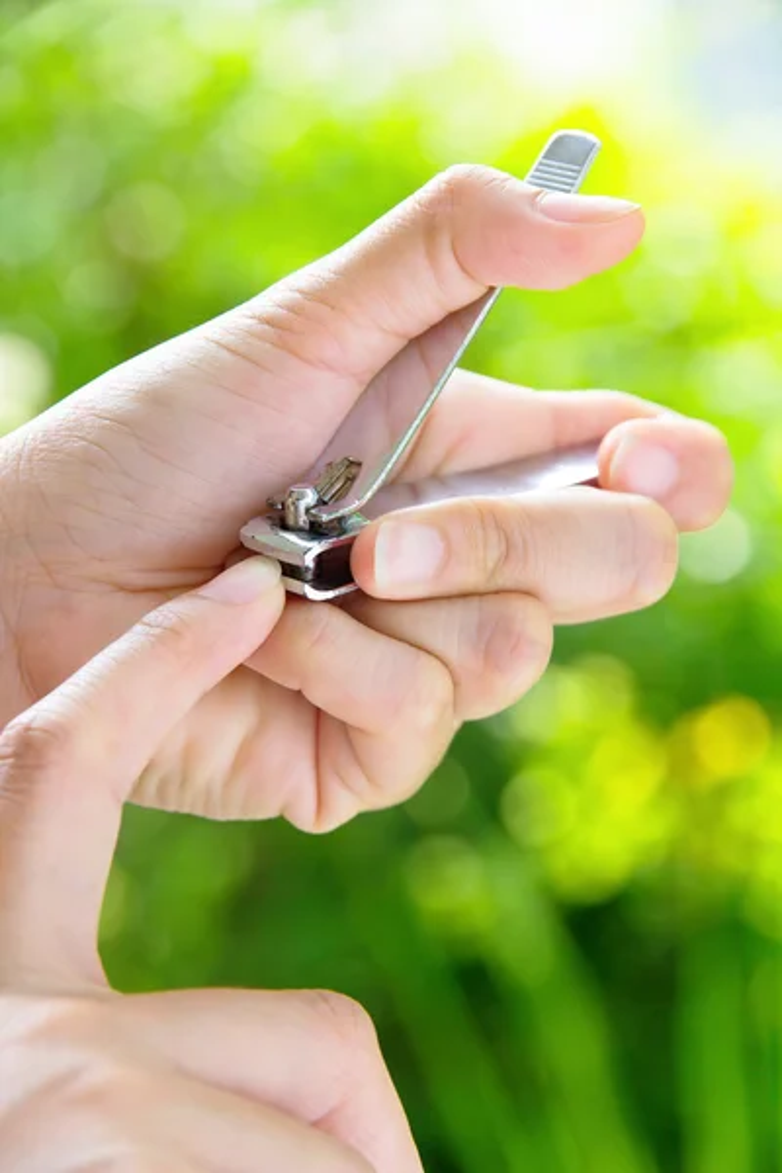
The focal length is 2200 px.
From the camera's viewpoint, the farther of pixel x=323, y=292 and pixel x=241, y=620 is pixel x=323, y=292.
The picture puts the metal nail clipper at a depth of 0.33 metres.
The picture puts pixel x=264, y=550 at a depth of 0.31 metres.
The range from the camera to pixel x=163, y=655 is 0.27 metres.
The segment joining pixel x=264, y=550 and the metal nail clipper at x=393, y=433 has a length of 0.03 metres.
